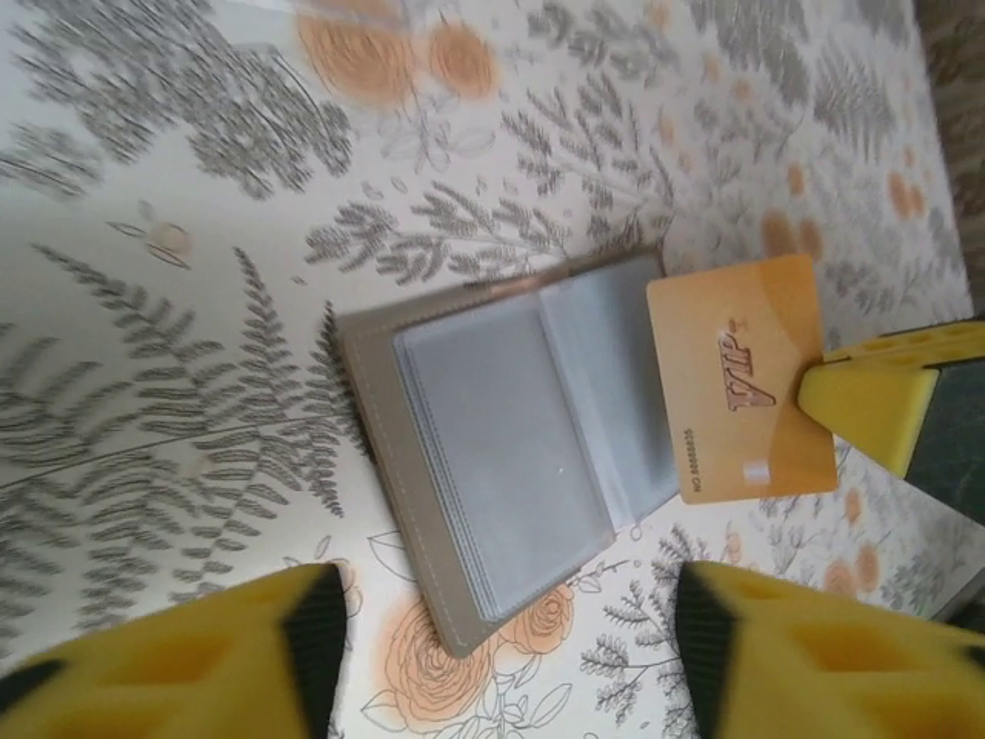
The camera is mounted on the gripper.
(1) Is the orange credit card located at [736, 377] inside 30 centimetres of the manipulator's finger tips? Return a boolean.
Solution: True
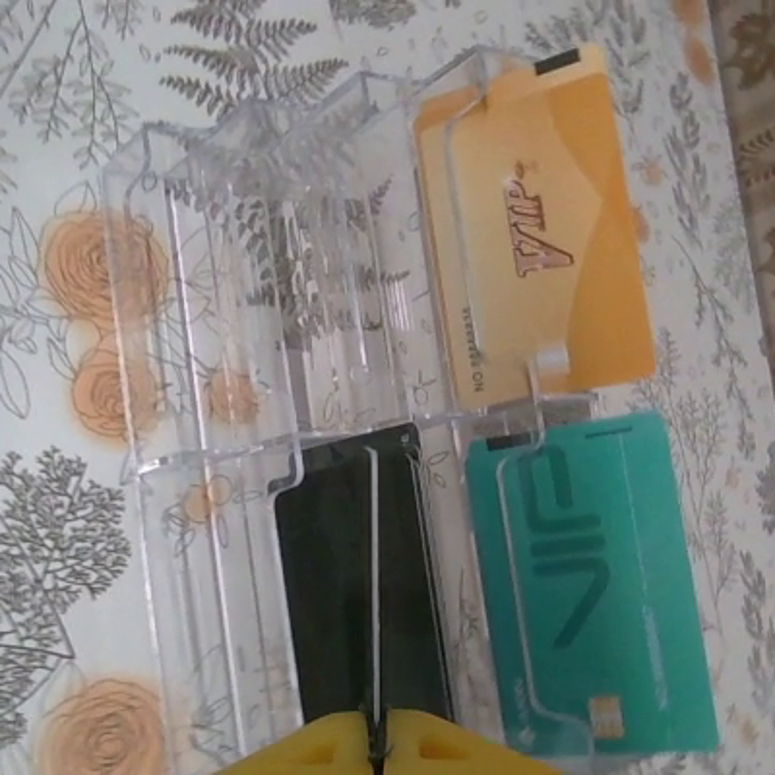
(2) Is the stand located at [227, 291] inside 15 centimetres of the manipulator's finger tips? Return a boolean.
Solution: False
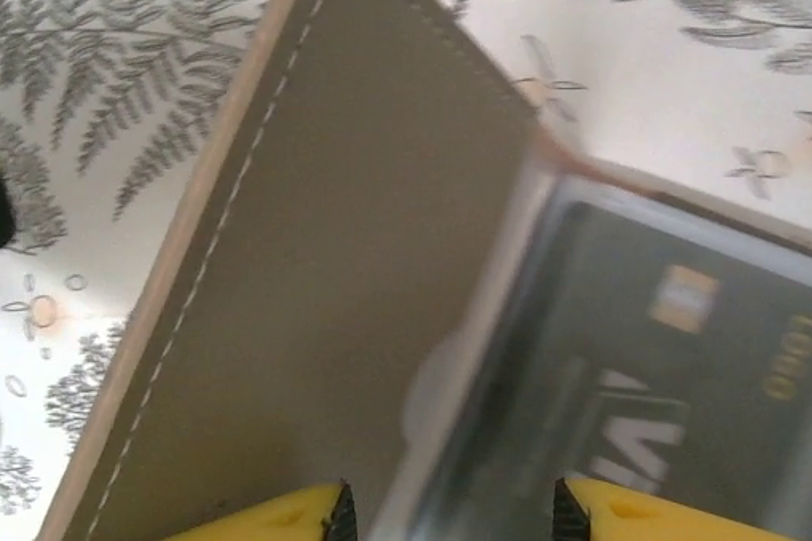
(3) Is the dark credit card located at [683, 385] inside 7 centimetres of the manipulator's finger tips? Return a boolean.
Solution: True
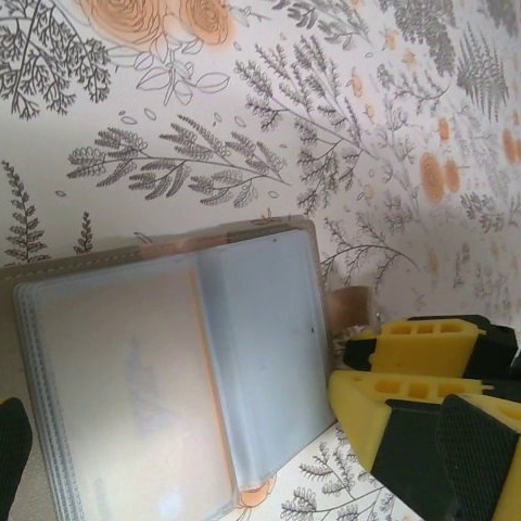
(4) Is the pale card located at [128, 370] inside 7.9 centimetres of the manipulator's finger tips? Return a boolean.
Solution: True
